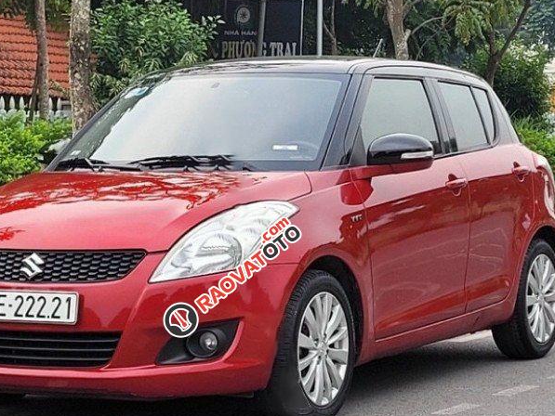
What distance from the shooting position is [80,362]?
24.0 ft

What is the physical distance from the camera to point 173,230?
24.0 feet

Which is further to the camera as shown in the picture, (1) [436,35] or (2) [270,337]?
(1) [436,35]

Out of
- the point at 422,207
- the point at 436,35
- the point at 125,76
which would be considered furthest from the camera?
the point at 436,35

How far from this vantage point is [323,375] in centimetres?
776

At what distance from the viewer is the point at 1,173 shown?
20.7 m

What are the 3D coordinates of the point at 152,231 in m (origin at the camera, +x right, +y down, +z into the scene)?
(-0.53, 0.10, 7.30)

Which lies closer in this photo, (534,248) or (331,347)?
(331,347)

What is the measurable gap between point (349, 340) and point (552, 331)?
108 inches

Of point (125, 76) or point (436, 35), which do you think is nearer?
point (125, 76)

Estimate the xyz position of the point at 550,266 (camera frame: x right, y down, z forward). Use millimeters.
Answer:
(1633, 348, 10341)

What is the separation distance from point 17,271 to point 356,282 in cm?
161

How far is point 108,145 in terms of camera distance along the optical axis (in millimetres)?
8735

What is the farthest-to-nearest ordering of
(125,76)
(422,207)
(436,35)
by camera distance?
1. (436,35)
2. (125,76)
3. (422,207)

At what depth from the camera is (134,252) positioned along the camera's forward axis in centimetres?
726

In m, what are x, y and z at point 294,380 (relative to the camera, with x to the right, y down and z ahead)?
(0.07, 0.75, 7.53)

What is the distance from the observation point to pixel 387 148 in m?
8.25

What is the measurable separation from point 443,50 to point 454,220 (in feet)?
128

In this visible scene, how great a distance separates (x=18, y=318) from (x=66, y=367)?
0.29m

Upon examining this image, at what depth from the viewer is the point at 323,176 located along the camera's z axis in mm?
8035

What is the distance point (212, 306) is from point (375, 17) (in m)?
42.5

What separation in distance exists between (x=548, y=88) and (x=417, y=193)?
36670 millimetres

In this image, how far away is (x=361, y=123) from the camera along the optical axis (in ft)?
27.9
